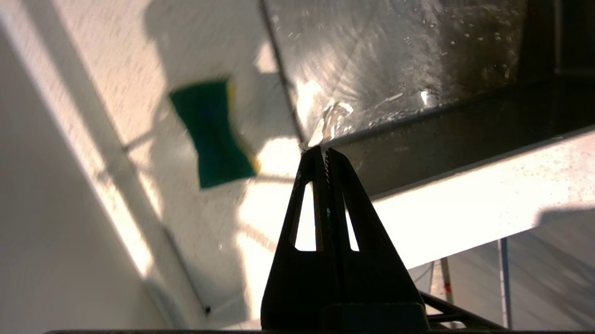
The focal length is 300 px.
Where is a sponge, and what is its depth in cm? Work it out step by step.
Location: (201, 100)
Edges: (197, 83), (229, 181)
Size in pixels = √((229 - 197)² + (181 - 83)²) = 103 px
Actual size ≈ 9.7 cm
Distance = focal length · actual size / size in pixels = 300 · 9.7 / 103 = 28.3 cm
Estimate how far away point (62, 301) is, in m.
0.188
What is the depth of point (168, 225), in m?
0.315
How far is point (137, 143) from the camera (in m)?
0.287
